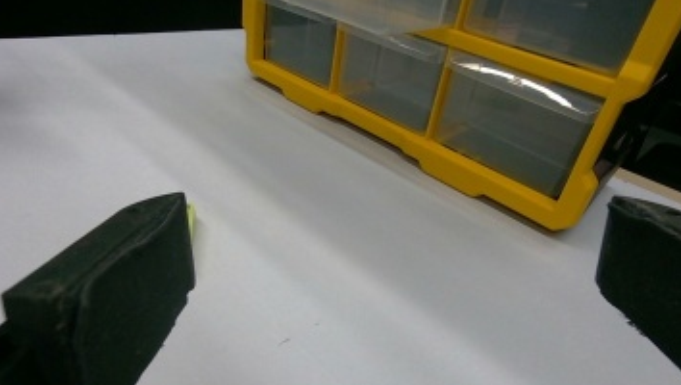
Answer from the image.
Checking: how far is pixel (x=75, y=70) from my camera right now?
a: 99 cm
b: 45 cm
b: 45 cm
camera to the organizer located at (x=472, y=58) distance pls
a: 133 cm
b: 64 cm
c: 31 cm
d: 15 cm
c: 31 cm
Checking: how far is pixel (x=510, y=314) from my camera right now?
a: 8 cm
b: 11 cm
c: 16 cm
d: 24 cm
d: 24 cm
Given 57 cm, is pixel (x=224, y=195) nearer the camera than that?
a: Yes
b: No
a: Yes
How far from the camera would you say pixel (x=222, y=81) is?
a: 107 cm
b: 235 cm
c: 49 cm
c: 49 cm
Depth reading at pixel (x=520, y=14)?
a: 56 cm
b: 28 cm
b: 28 cm
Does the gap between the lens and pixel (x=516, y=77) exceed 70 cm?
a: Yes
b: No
b: No
